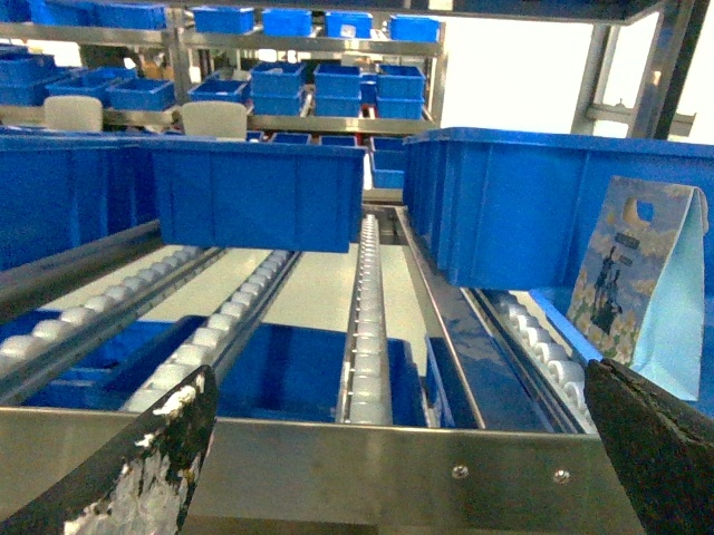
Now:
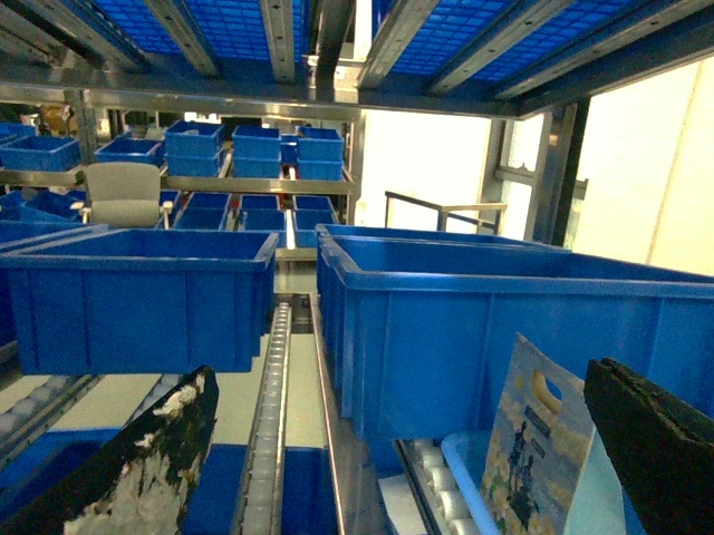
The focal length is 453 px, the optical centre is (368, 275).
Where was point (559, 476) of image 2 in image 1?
[645, 272]
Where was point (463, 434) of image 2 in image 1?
[550, 287]
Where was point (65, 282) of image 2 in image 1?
[196, 164]
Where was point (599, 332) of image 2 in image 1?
hidden
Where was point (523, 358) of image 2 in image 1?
[617, 193]
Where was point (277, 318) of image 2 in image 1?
[365, 226]
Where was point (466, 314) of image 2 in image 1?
[561, 172]
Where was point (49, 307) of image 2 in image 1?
[183, 186]
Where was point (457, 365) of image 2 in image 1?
[549, 221]
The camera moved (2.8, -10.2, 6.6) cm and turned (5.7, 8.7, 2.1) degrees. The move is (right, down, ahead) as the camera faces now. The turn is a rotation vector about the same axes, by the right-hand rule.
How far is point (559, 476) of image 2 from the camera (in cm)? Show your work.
Same point in image 1: (645, 272)
Lens distortion: small
With the camera's turn undone = (645, 272) rotated by (-5.7, -8.7, -2.1) degrees = (559, 308)
Parallax in y = 308 - 476 = -168 px
Pixels from centre = 308 - 275 = 33 px
Depth = (focal length * move down - pixels from centre * move ahead) / parallax = (453 * (-10.2) - 33 * 6.6) / (-168) = (-4620.6 - 217.8) / (-168) = -4838.4 / (-168) = 28.8 cm
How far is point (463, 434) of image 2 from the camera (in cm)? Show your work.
Same point in image 1: (550, 287)
Lens distortion: small
With the camera's turn undone = (550, 287) rotated by (-5.7, -8.7, -2.1) degrees = (476, 326)
Parallax in y = 326 - 434 = -108 px
Pixels from centre = 326 - 275 = 51 px
Depth = (focal length * move down - pixels from centre * move ahead) / parallax = (453 * (-10.2) - 51 * 6.6) / (-108) = (-4620.6 - 336.6) / (-108) = -4957.2 / (-108) = 45.9 cm
